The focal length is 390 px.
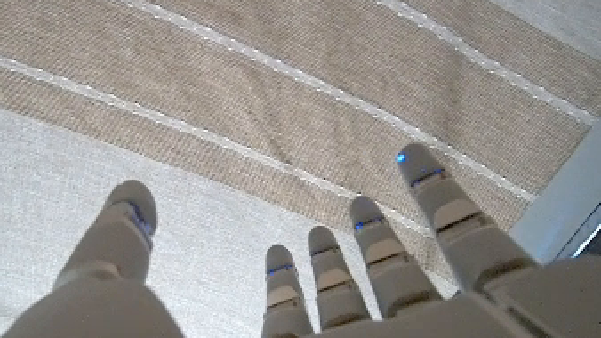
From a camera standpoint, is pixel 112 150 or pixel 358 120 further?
pixel 358 120

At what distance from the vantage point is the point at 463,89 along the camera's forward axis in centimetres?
54.2

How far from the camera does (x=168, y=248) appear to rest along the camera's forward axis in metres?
0.534

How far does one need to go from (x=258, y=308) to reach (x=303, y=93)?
306 millimetres

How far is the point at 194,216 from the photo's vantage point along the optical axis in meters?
0.525

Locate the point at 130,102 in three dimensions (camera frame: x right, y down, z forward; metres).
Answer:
(-0.206, -0.075, 0.461)

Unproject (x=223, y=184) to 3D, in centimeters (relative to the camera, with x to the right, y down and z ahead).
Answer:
(-10.5, 1.9, 51.9)

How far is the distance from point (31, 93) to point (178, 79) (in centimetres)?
17.7

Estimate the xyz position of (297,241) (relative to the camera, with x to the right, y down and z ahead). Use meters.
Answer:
(-0.006, 0.096, 0.568)

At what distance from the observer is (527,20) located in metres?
0.531

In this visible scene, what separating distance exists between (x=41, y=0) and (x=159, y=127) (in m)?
0.173

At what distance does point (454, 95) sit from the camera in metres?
0.542

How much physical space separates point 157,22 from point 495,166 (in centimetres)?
46.0

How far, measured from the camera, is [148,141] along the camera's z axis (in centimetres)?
48.0

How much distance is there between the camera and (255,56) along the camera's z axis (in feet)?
1.564

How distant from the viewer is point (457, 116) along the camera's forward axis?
55.2cm

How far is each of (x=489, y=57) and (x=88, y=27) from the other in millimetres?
467

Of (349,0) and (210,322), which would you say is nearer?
(349,0)

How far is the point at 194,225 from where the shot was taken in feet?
1.739

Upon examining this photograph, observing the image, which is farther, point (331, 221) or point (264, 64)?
point (331, 221)

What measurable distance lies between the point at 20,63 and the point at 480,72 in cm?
54.3
